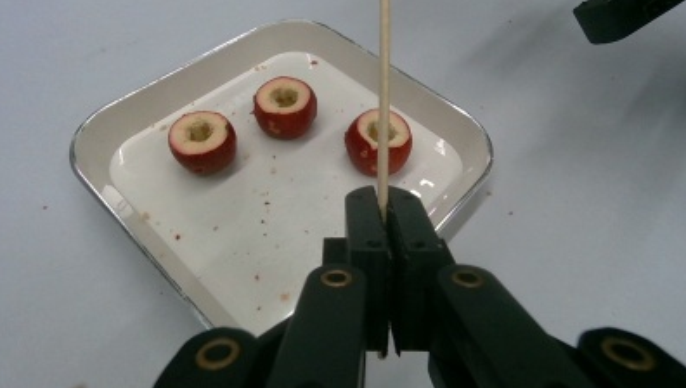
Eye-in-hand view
please estimate depth for pixel x=129, y=11
Use mm. Leave out the unit.
246
In this picture, how far from the camera is pixel x=409, y=68 (mm)? Leave out the unit.
235
Between pixel x=18, y=246 and pixel x=333, y=38, how far is it (mm)? Leave out the unit.
182
Less than 300 millimetres from the camera: is that where pixel x=510, y=281 is? Answer yes or no.
Yes
What's the z-distance of pixel x=475, y=33 from the camera (mm)? Leave out the unit.
261
Pixel x=409, y=68 from pixel x=284, y=241, distance (mm)? Leave out the unit.
140
